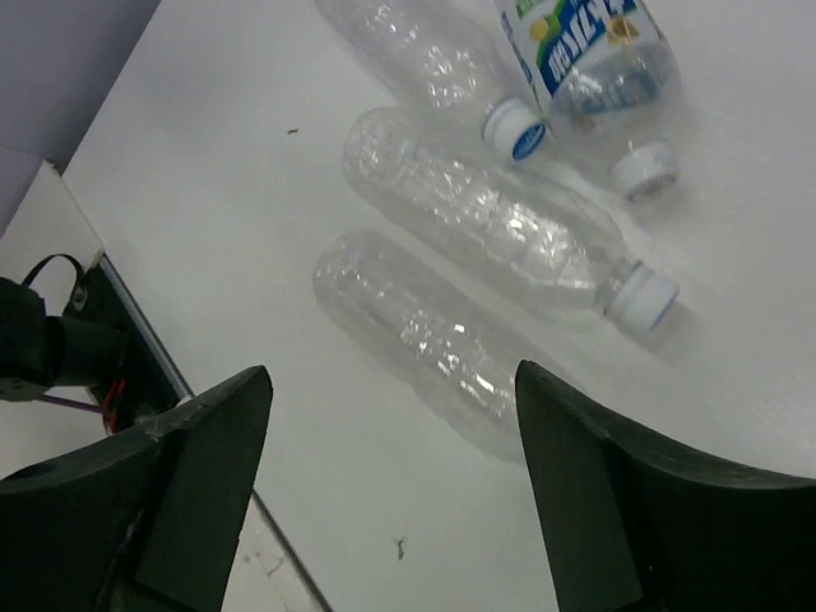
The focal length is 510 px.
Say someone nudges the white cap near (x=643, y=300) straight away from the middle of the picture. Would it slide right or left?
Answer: Right.
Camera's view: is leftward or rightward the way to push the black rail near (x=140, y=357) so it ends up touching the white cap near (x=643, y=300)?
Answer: Rightward.
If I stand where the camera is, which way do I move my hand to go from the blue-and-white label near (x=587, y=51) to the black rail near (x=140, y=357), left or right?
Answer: Left.
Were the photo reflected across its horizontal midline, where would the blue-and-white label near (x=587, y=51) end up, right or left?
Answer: Right.
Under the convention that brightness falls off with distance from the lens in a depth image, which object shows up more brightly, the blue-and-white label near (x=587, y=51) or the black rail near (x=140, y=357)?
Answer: The blue-and-white label.
